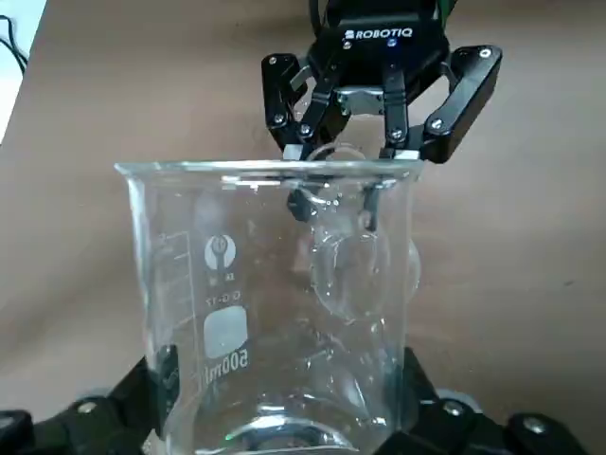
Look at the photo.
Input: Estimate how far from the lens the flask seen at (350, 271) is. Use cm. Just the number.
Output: 23.9
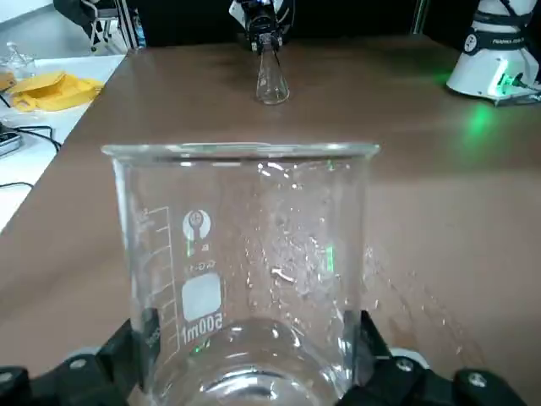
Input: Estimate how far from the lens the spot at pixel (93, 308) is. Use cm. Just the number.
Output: 37.7
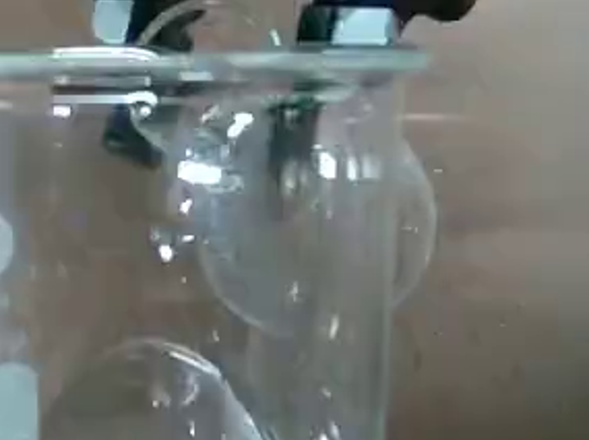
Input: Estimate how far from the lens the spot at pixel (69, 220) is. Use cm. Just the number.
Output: 20.1
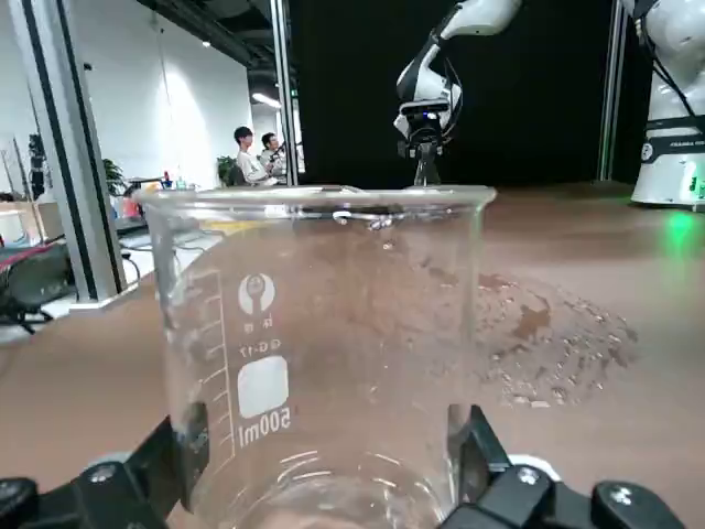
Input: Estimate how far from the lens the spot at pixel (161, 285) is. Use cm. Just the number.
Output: 11.9
